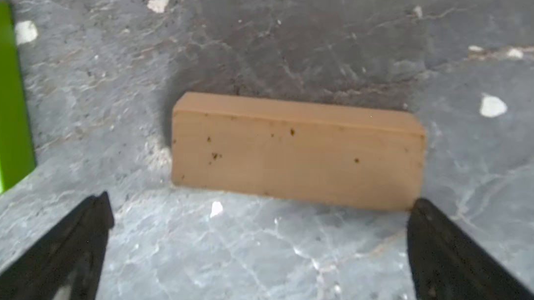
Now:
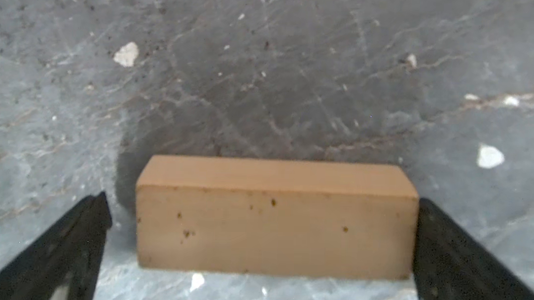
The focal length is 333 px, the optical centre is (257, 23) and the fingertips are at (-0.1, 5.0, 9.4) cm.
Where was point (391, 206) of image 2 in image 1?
[400, 141]
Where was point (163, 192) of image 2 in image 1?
[195, 118]
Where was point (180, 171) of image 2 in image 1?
[209, 102]
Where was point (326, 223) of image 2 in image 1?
[339, 153]
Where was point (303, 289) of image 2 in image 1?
[312, 221]
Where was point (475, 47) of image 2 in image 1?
[480, 0]
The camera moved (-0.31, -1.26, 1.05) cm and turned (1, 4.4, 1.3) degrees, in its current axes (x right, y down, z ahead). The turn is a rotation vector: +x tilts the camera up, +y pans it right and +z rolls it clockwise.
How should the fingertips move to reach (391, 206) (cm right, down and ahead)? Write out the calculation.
In image 1: (400, 141)
Lens distortion: small
Without the rotation = (400, 141) rotated by (-1, -4.4, -1.3) degrees = (374, 141)
Disparity in y = 141 - 206 = -65 px
Pixels from centre = 141 - 23 = 118 px
Depth = (focal length · move down - pixels from centre · move ahead) / disparity = (333 · (-1.26) - 118 · 1.05) / (-65) = (-419.58 - 123.9) / (-65) = -543.48 / (-65) = 8.4 cm
Right of the camera ≈ 3.4 cm
Down from the camera ≈ 4.3 cm
From the fingertips = (right, down, depth) - fingertips = (3.4, 4.3, 8.4) - (-0.1, 5.0, 9.4) = (3.5, -0.7, -1.0) cm
Between the fingers? maybe
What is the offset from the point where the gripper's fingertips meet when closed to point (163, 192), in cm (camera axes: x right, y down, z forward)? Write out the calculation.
In image 1: (195, 118)
Lens distortion: small
Without the rotation = (195, 118) rotated by (-1, -4.4, -1.3) degrees = (170, 128)
Disparity in y = 128 - 192 = -64 px
Pixels from centre = 128 - 23 = 105 px
Depth = (focal length · move down - pixels from centre · move ahead) / disparity = (333 · (-1.26) - 105 · 1.05) / (-64) = (-419.58 - 110.25) / (-64) = -529.83 / (-64) = 8.3 cm
Right of the camera ≈ -2.3 cm
Down from the camera ≈ 3.9 cm
From the fingertips = (right, down, depth) - fingertips = (-2.3, 3.9, 8.3) - (-0.1, 5.0, 9.4) = (-2.2, -1.1, -1.1) cm
Between the fingers? maybe
